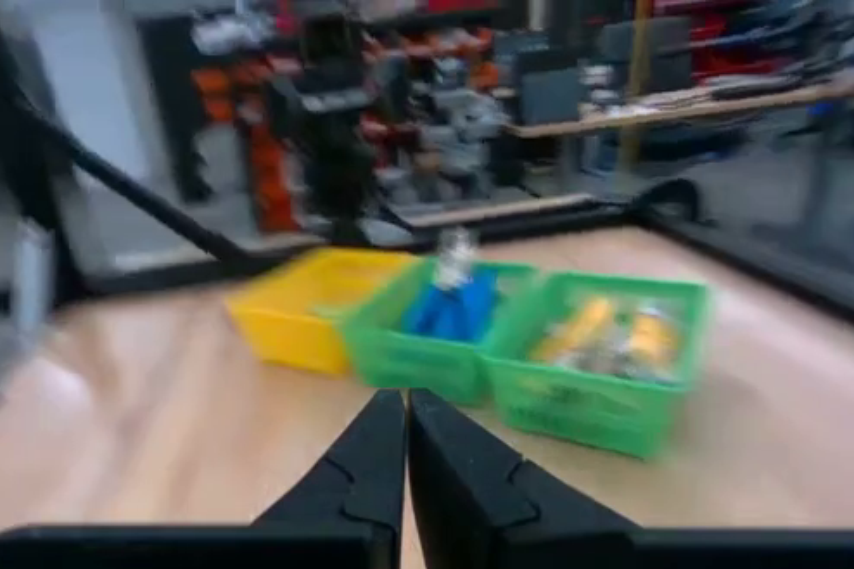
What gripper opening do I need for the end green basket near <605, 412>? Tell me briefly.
Maybe 4.6 in.
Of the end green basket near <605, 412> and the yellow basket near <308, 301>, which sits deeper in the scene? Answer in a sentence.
The yellow basket is the farther one.
